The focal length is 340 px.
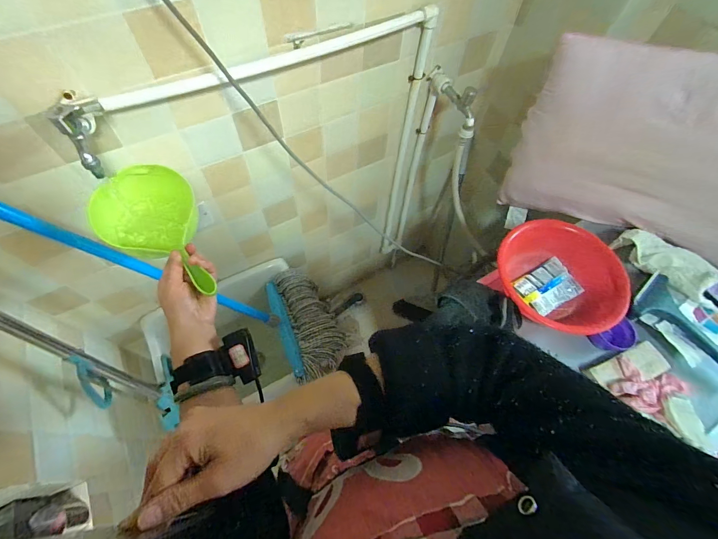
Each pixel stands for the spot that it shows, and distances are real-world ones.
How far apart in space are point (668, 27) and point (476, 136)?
1.619 ft

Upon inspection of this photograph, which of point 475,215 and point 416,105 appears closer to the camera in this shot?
point 416,105

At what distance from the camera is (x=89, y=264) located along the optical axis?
0.827m

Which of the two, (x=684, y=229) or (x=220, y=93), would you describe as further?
(x=684, y=229)

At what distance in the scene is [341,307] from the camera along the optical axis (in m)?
1.672

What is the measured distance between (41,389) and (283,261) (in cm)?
70.6

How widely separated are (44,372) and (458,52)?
49.00 inches

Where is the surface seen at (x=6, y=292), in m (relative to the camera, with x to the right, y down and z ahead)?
(-0.779, 0.050, 0.735)

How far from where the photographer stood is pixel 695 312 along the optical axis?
692mm

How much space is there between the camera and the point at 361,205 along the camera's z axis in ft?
4.054

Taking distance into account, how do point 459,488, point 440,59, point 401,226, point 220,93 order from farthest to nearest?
point 401,226 > point 440,59 > point 220,93 > point 459,488

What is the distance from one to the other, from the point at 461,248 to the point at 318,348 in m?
0.628

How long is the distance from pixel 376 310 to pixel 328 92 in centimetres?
118.6

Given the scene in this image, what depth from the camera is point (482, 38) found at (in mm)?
924

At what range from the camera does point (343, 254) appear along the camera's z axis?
4.895 ft

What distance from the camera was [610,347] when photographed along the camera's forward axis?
2.291 ft

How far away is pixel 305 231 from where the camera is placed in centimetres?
116.6

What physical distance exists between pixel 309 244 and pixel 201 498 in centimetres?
107.8

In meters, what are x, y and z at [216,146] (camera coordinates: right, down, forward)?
(-0.311, -0.269, 0.728)

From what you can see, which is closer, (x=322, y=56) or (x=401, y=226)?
(x=322, y=56)

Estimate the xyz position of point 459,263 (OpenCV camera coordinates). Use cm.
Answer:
(38.2, -2.3, 130.7)

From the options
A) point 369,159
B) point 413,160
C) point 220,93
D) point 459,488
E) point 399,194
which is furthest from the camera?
point 399,194

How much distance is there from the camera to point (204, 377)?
1.389ft
